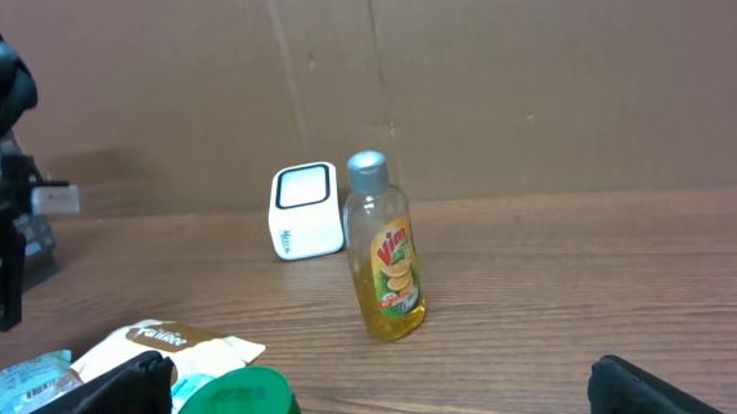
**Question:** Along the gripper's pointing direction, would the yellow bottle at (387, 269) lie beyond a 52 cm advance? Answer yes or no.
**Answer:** No

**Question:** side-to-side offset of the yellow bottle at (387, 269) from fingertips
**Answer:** It comes to 0.4 cm to the left.

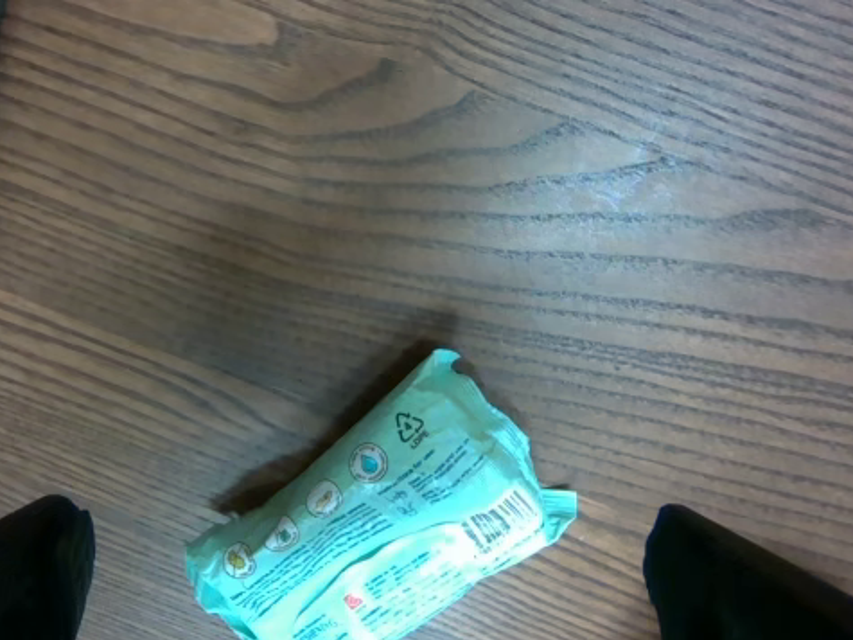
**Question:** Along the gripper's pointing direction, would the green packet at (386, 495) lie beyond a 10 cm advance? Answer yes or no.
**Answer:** No

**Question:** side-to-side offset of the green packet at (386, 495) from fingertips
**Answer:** It comes to 0.8 cm to the right.

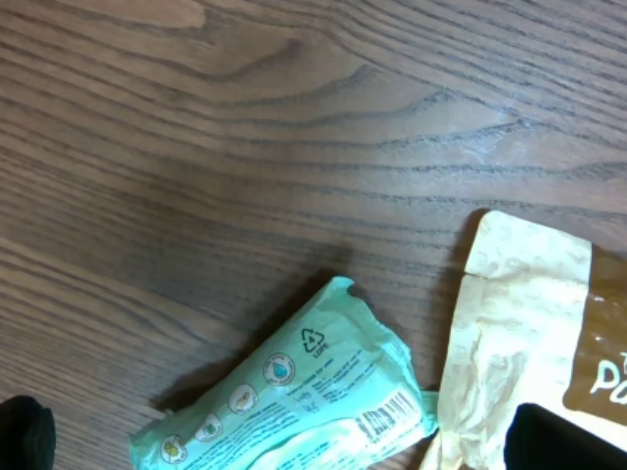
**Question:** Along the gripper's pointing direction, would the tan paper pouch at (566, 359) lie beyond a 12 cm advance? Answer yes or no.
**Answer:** No

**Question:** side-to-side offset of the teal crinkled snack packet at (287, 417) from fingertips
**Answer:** It comes to 0.6 cm to the right.

